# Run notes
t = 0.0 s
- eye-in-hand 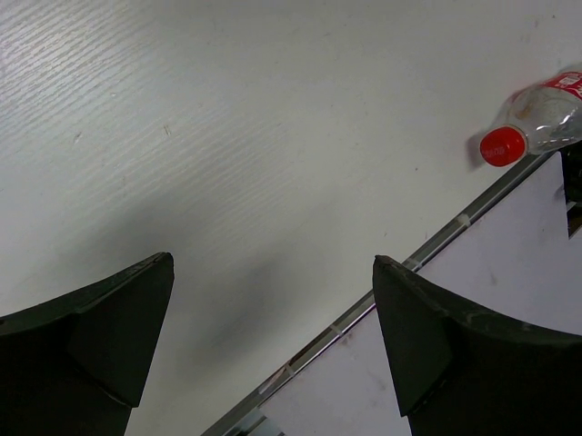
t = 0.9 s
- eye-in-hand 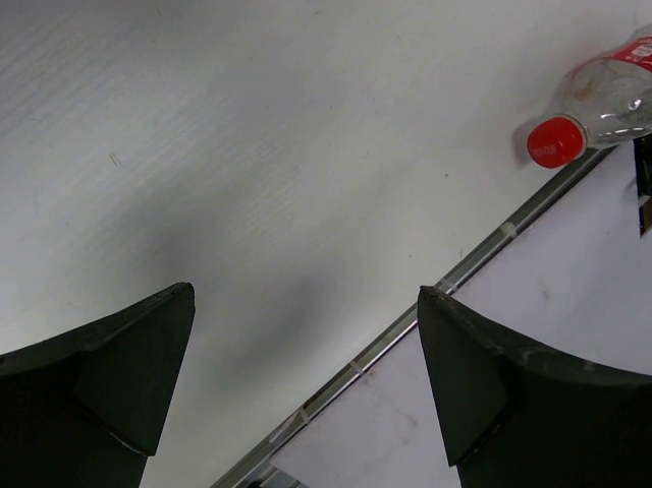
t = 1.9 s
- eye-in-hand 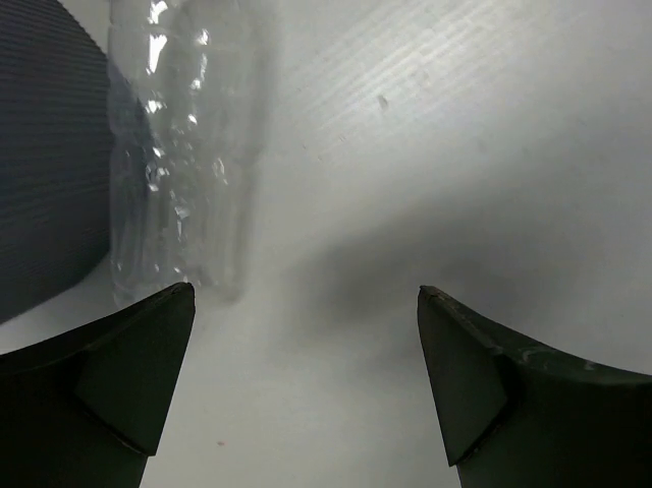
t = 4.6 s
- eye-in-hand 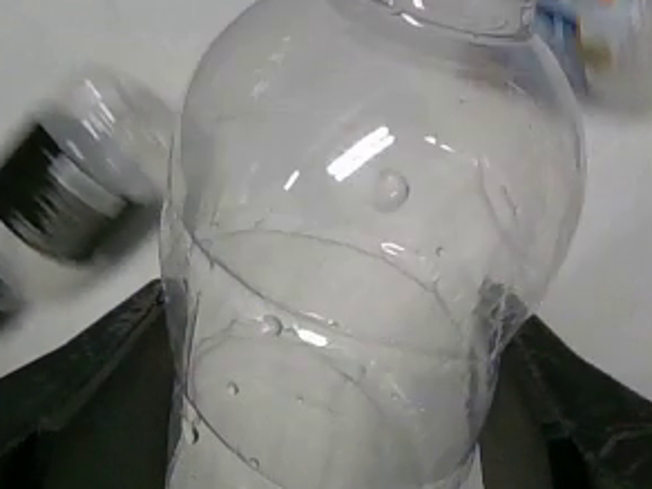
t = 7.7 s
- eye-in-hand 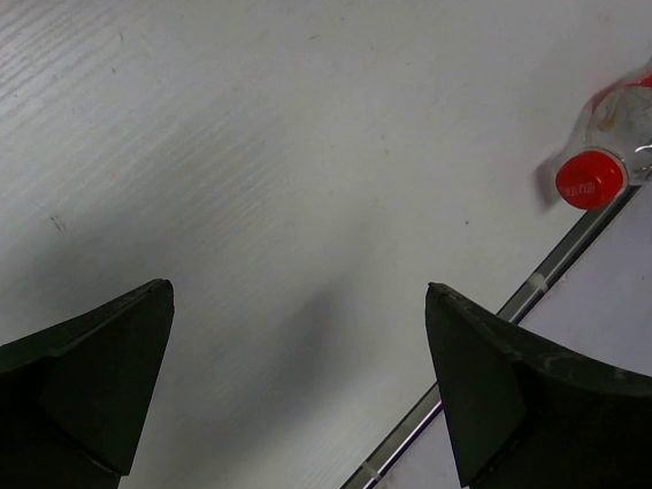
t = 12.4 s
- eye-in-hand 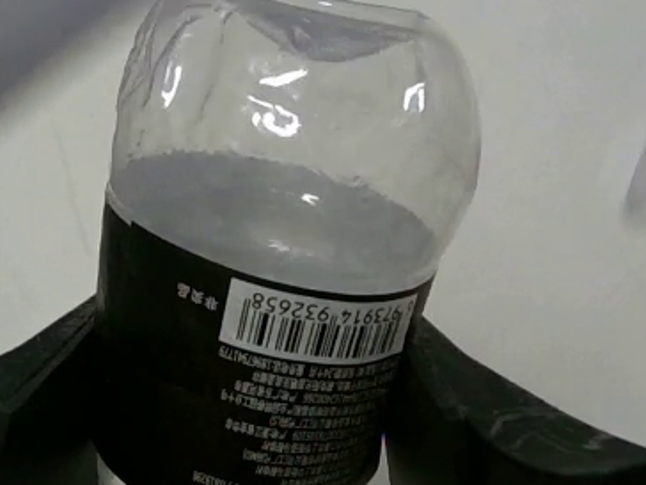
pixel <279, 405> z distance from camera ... 10.4 centimeters.
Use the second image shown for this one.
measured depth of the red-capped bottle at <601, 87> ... 25.2 centimeters.
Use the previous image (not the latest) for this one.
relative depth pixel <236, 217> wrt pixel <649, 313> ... -18.5 centimeters.
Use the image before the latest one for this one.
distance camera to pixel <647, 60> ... 30.2 centimeters.
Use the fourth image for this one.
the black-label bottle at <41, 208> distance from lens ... 37.0 centimeters.
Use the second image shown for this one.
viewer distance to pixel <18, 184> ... 17.8 centimeters.
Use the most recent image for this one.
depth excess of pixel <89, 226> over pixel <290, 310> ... 29.5 centimeters.
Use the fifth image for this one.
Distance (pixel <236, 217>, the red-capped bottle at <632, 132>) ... 22.1 centimeters.
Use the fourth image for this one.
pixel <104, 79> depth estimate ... 41.9 centimeters.
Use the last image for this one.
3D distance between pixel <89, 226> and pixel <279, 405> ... 31.8 centimeters.
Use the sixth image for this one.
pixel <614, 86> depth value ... 42.4 centimeters.
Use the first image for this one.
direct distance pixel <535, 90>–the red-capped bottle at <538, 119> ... 3.1 centimeters.
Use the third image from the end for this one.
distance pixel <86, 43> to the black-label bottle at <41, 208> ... 10.5 centimeters.
